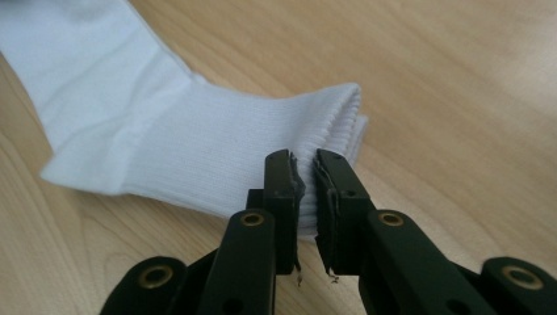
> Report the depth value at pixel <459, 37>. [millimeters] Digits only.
180
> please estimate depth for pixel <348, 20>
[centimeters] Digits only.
19.3
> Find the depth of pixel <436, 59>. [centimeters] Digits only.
17.4
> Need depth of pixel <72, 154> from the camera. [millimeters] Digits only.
167
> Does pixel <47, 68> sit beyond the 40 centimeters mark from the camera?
Nope.
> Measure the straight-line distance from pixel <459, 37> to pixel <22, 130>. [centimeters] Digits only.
28.4
